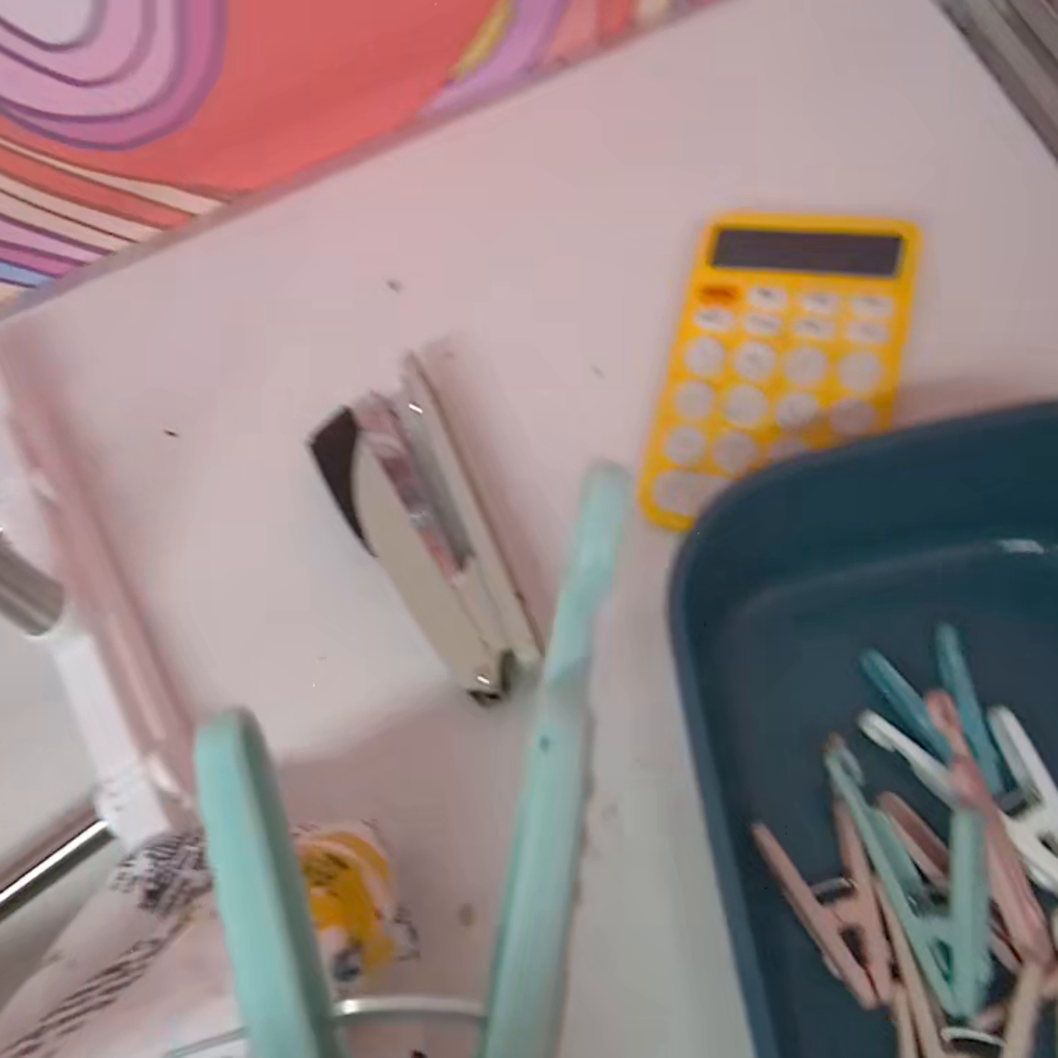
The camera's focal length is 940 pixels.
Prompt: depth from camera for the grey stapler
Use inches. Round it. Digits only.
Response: 16

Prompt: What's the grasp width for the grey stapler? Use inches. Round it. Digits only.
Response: 2

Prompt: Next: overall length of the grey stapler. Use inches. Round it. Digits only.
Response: 6

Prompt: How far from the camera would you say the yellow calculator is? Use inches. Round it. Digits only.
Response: 15

